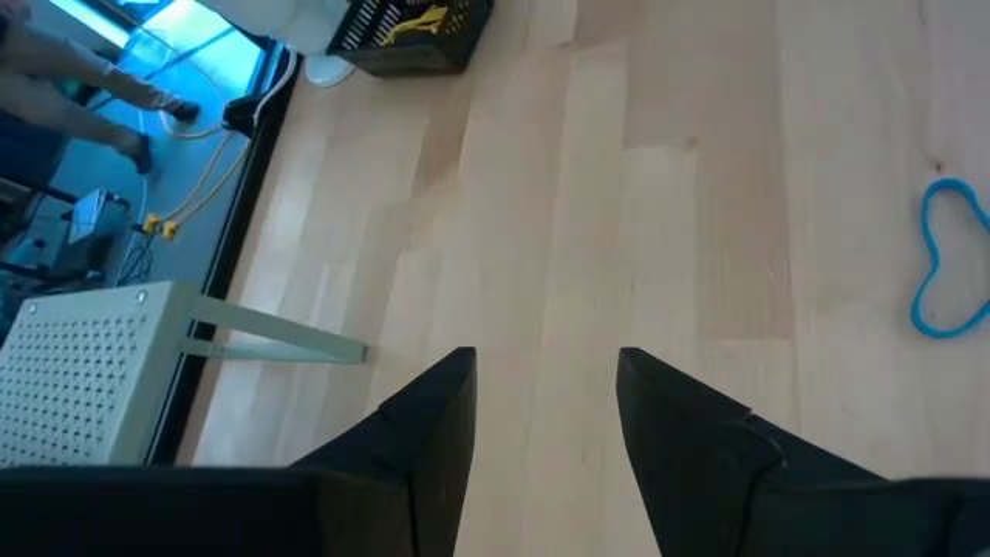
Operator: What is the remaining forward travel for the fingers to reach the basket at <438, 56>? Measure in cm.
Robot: 37.9 cm.
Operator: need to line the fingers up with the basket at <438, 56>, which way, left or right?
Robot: Left.
